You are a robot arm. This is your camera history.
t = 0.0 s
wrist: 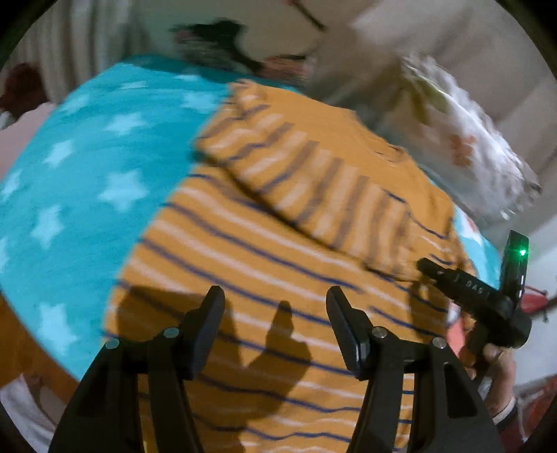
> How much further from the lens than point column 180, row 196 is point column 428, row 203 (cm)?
10.0
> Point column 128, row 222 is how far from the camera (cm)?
15.6
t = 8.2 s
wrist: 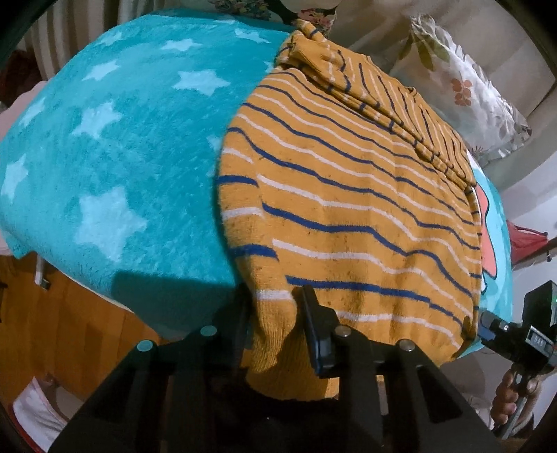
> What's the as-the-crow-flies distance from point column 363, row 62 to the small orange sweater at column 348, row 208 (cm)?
35.7
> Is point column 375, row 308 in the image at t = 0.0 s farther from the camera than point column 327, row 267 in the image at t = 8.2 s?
Yes
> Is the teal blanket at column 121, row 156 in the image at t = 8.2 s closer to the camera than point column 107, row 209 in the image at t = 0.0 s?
Yes
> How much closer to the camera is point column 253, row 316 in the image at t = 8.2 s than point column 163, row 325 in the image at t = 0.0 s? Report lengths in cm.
3.7
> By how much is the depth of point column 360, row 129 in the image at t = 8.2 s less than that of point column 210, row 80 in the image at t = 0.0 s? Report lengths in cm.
7.1
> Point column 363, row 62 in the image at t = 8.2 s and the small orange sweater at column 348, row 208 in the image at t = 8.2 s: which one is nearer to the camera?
small orange sweater at column 348, row 208 in the image at t = 8.2 s
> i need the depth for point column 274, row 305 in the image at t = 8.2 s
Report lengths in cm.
9.1
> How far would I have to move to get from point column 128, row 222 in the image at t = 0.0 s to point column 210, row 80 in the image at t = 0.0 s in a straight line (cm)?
26.1
